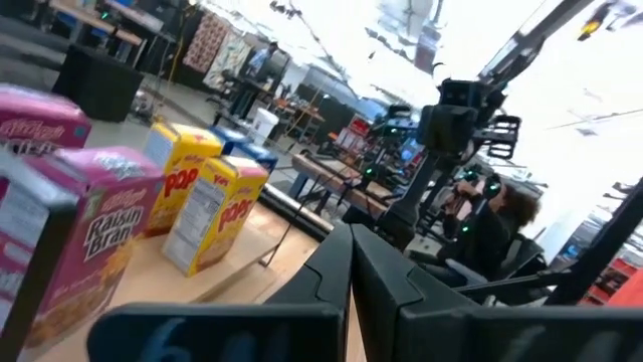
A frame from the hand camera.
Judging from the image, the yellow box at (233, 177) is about 13.3 centimetres long.
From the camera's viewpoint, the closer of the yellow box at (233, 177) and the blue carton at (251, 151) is the yellow box.
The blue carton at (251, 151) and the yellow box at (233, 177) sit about 13.8 centimetres from each other.
